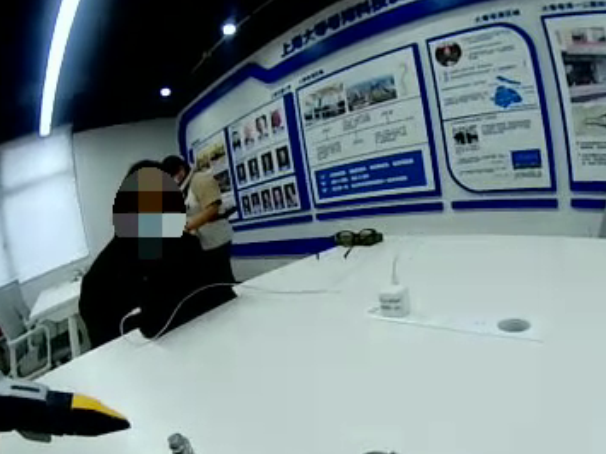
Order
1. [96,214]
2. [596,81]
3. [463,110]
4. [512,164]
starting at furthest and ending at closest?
[96,214] → [463,110] → [512,164] → [596,81]

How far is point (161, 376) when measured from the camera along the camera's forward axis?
45.0 centimetres

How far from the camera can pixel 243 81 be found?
3540 mm

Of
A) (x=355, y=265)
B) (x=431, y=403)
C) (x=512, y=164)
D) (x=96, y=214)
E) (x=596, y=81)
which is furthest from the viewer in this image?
(x=96, y=214)

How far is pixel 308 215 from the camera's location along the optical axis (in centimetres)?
324.5

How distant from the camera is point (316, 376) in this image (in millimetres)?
363

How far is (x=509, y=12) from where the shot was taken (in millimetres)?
1615

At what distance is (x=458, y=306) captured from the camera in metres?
0.47

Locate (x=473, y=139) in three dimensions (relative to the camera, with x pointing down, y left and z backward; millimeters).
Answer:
(-583, -1005, -1991)

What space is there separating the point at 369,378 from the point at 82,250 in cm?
466.6

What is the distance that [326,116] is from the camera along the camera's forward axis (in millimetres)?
2823

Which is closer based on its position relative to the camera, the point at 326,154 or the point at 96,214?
the point at 326,154

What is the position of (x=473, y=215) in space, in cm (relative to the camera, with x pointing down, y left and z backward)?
(-10.1, -106.7, -209.9)

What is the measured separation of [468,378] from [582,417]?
12.0cm

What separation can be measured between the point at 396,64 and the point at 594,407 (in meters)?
2.48

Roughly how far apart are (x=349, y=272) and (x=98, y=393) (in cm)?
57.0

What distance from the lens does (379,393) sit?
302 mm

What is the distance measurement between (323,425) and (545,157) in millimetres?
2020

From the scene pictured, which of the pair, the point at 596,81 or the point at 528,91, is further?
the point at 528,91

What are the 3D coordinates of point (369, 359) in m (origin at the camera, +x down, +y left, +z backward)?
(0.146, -0.072, -0.374)

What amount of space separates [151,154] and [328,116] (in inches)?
116.73

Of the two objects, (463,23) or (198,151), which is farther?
(198,151)

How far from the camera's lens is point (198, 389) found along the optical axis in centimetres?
38.7
